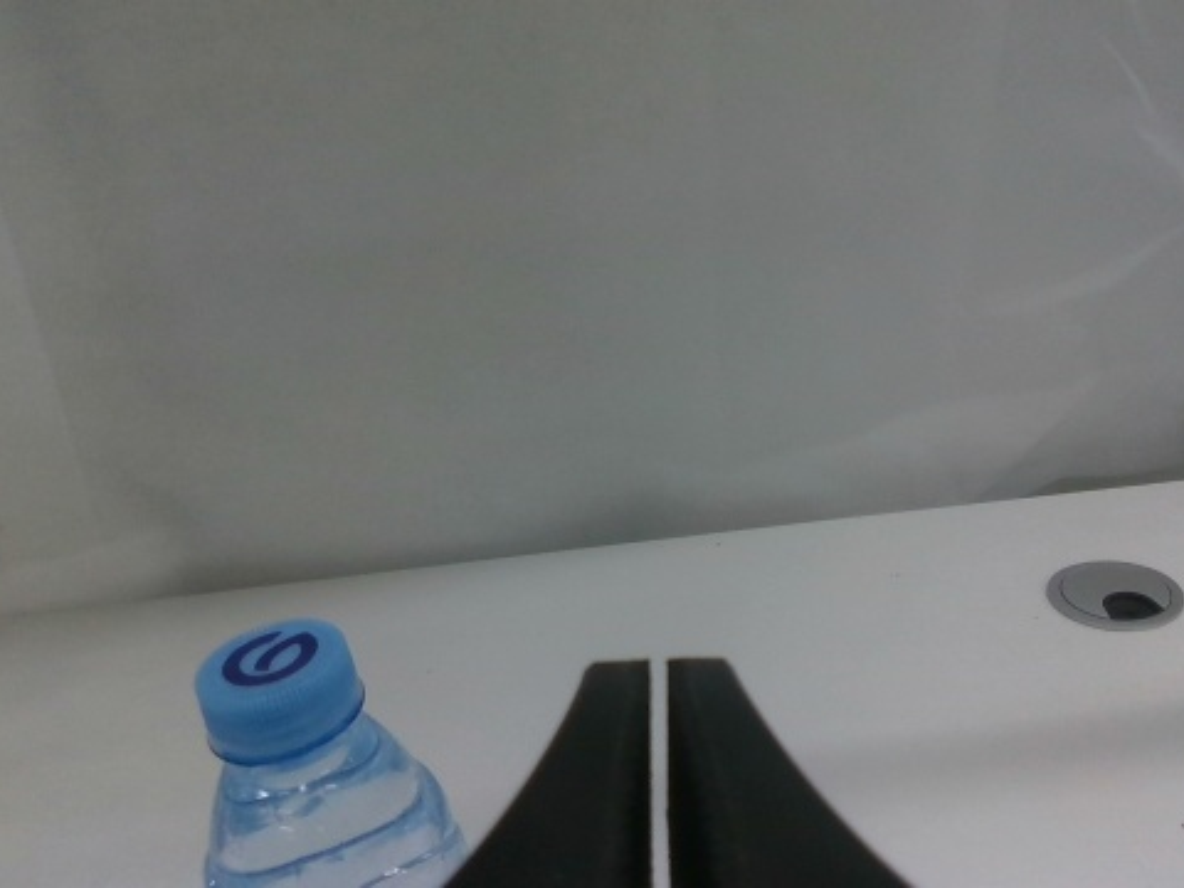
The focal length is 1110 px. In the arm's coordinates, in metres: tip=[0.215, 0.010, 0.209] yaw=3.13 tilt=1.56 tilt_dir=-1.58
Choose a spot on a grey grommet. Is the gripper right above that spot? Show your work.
Grey grommet: at (1118, 593)
Where the gripper would land: below the image
Error right in the image ≈ 0.189 m
Error up in the image ≈ 0.338 m
Image right, in the arm's axes = (cos(yaw), sin(yaw)) = (cos(3.13), sin(3.13)) = (-1.000, 0.012)
Image up, in the arm's axes = (-sin(yaw), cos(yaw)) = (-0.012, -1.000)
Move = error right × image right + error up × image up = 0.189 × (-1.000, 0.012) + 0.338 × (-0.012, -1.000) = (-0.193, -0.336) m
New position = tip + move = (0.215, 0.010) + (-0.193, -0.336) = (0.022, -0.326) m
Distance to move = √((-0.193)² + (-0.336)²) = 0.387 m
Lined up (within 0.02 m)? 0.387 ≥ 0.02, so no
